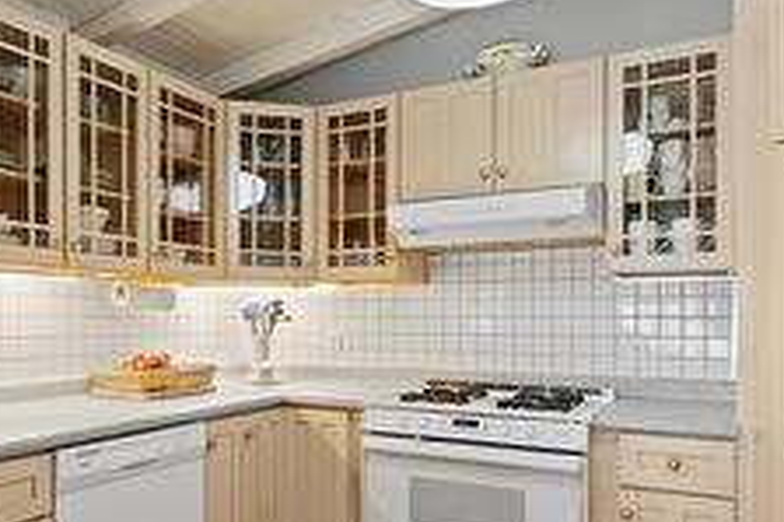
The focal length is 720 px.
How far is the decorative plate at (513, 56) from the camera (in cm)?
278.5
